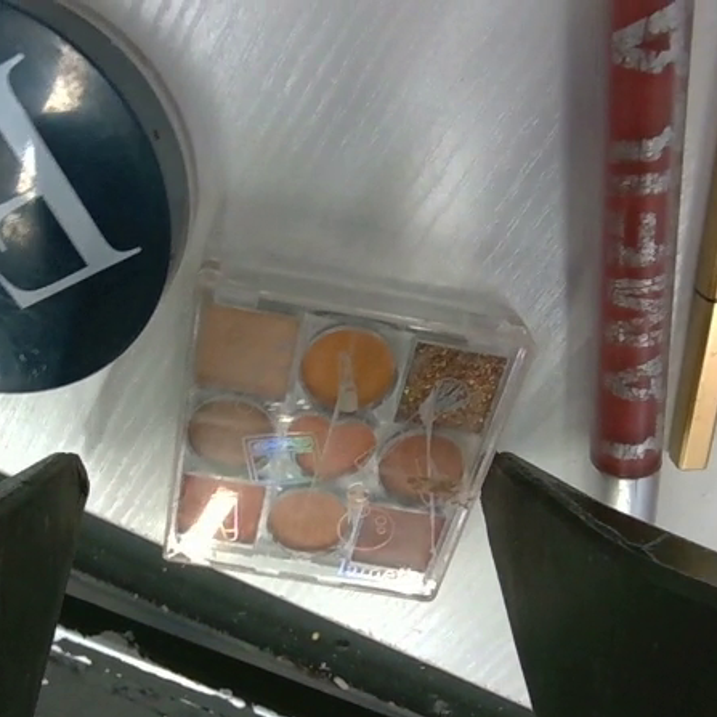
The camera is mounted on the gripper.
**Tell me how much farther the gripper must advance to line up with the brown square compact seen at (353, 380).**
0.9 centimetres more.

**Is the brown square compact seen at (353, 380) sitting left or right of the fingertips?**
Right.

